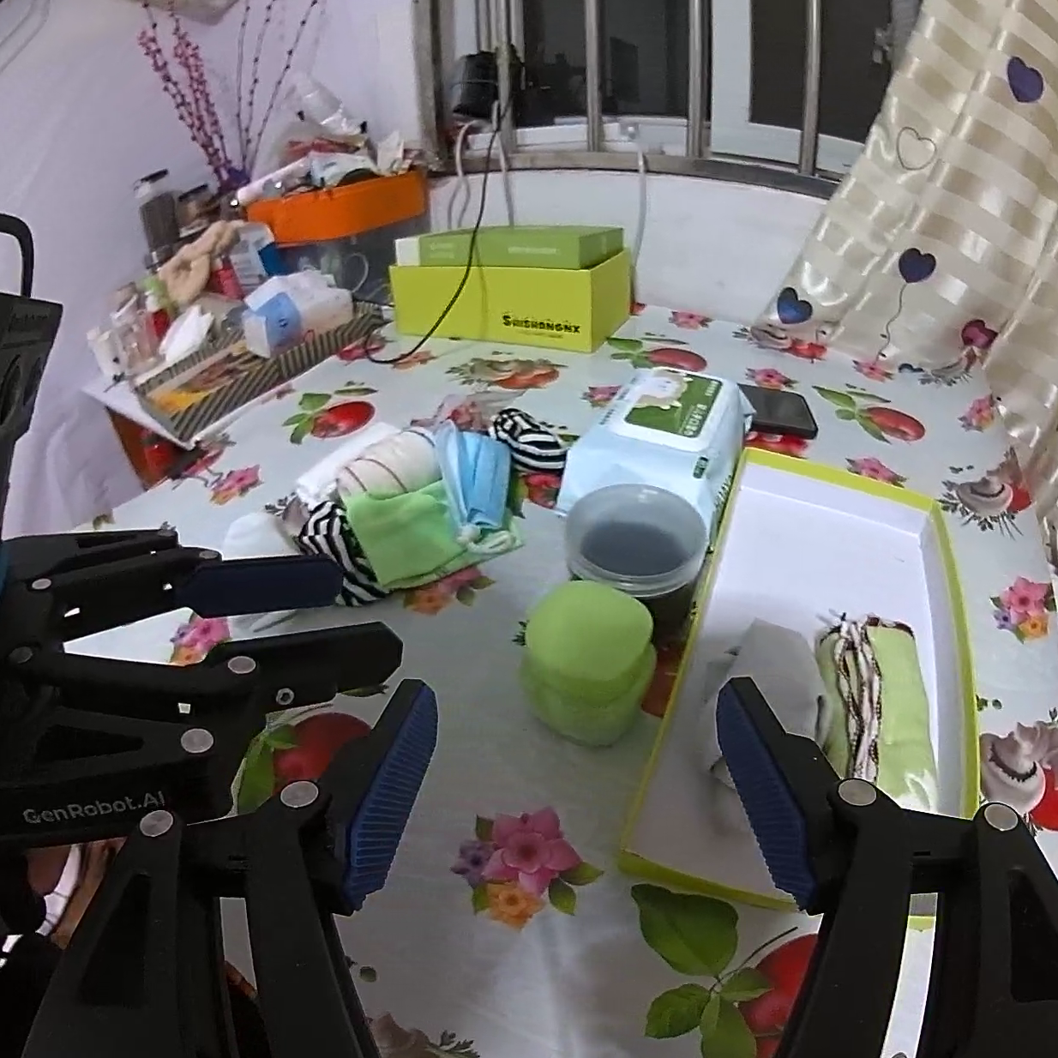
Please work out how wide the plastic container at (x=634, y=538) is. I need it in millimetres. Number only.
74
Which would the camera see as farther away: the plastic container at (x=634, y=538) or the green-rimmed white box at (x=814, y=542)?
green-rimmed white box
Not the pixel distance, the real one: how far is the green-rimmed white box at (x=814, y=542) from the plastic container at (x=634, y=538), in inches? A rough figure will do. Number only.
6
